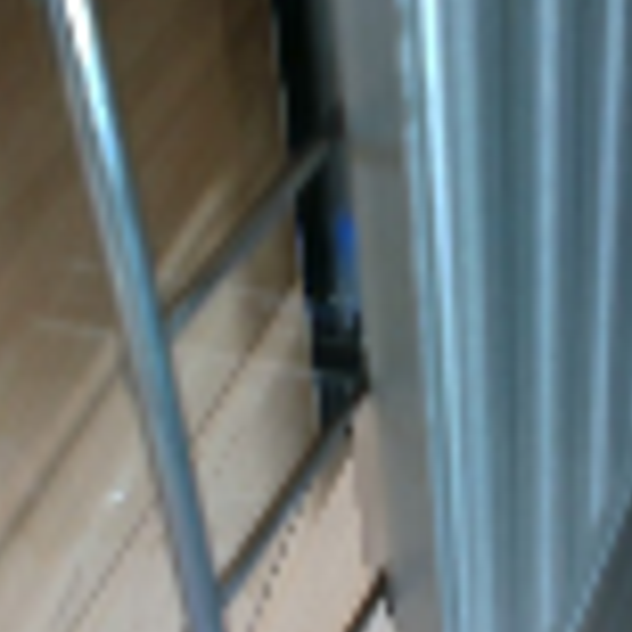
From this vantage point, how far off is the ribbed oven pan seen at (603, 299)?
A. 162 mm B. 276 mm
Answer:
A.
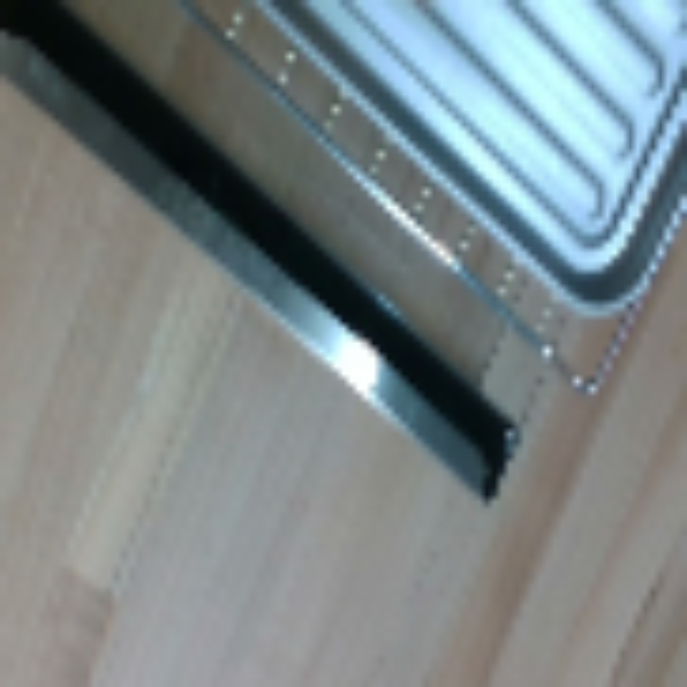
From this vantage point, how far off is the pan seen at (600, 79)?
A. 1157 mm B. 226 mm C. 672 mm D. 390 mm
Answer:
D.
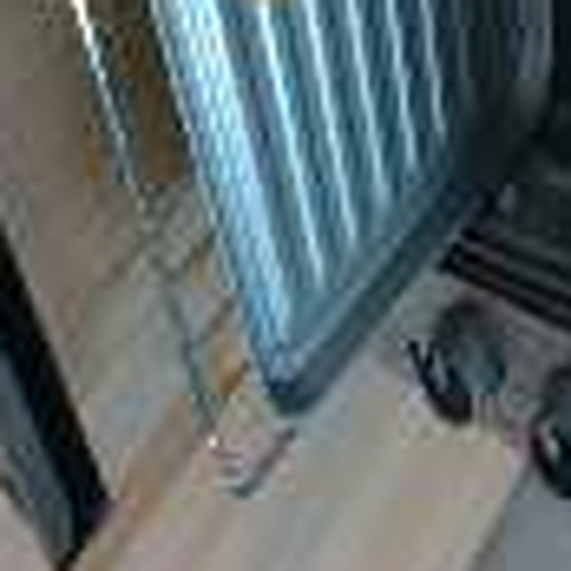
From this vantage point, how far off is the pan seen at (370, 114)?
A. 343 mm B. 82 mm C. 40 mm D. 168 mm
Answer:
A.
